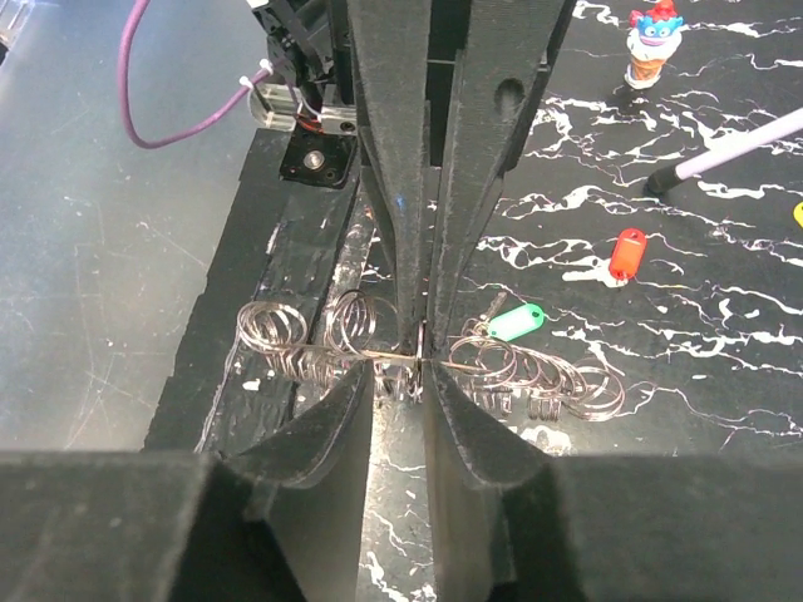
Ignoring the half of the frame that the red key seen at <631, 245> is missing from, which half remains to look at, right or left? right
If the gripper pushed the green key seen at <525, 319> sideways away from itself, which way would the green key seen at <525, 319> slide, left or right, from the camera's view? right
